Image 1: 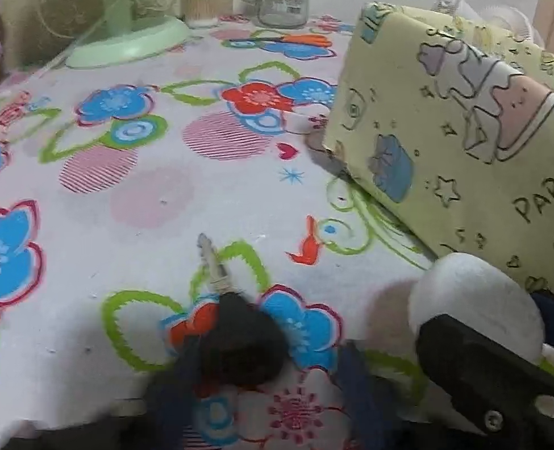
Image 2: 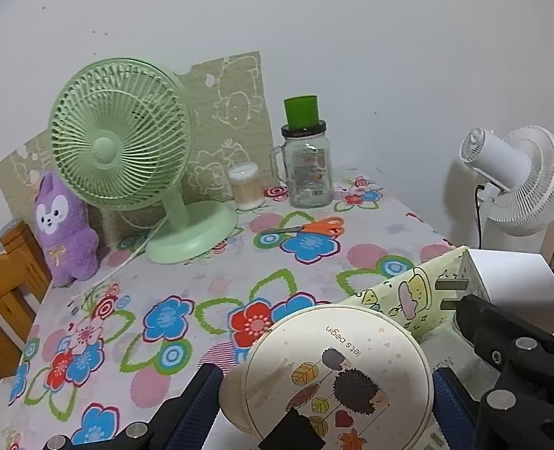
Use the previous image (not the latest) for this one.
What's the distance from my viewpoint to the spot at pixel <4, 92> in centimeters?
32 cm.
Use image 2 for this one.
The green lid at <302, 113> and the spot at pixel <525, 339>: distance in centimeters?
45 cm.
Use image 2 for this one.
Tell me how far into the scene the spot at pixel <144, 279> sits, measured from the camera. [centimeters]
45 cm.
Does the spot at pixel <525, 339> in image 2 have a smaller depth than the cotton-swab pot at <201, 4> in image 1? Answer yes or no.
Yes.
